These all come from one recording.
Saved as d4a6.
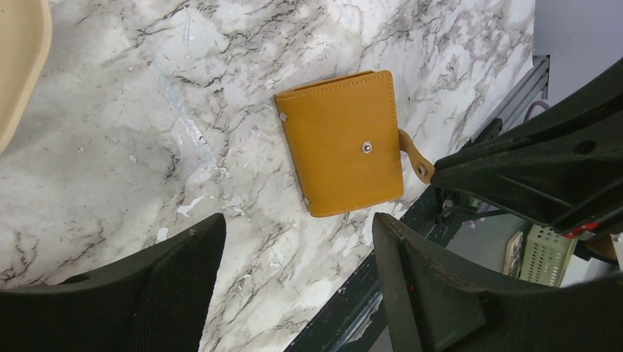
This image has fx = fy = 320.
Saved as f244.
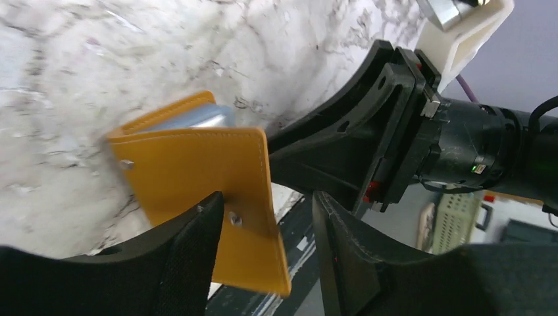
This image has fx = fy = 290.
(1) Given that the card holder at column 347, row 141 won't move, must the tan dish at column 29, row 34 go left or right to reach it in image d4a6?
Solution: right
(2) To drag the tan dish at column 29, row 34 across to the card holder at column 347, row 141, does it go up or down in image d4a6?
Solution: down
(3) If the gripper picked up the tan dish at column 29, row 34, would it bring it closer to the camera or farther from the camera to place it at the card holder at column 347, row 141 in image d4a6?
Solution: farther
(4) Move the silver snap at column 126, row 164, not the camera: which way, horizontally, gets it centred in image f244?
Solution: right
